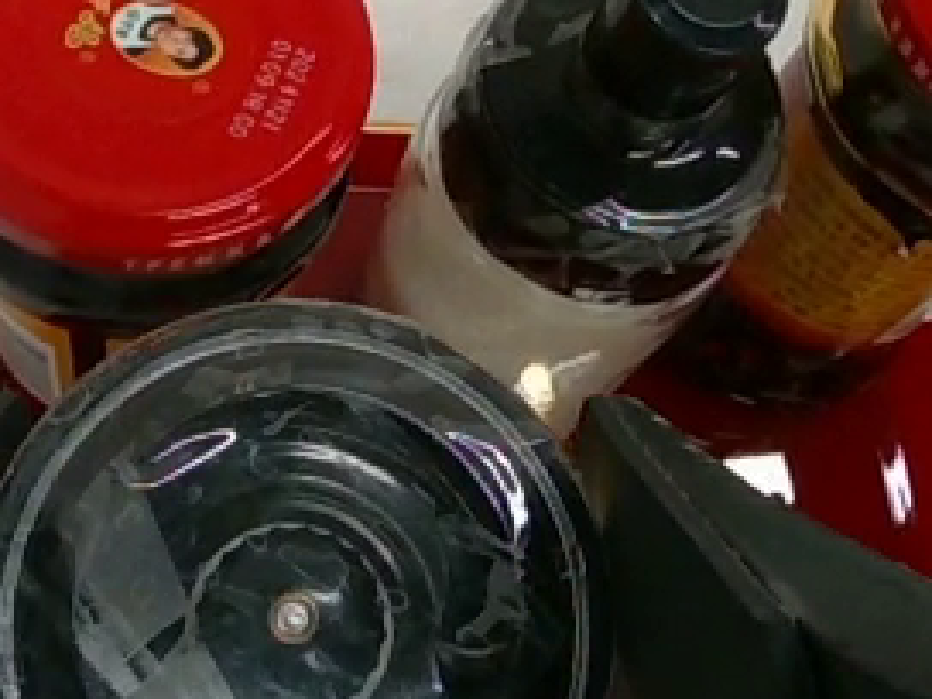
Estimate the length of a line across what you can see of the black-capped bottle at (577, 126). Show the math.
True span ≈ 5.6 cm
Endpoints: (467, 49), (742, 243)
Span in pixels = √((742 − 467)² + (243 − 49)²) = 337 px
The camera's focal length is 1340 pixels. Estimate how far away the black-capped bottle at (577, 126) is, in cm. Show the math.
Distance from the camera = focal length × true span ÷ span in pixels = 1340 × 5.6 ÷ 337 = 22.3 cm
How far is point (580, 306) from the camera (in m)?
0.23
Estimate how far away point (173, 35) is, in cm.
18.6
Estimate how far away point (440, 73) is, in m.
0.35
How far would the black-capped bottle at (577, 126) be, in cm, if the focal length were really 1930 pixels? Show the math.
Distance from the camera = focal length × true span ÷ span in pixels = 1930 × 5.6 ÷ 337 = 32.1 cm
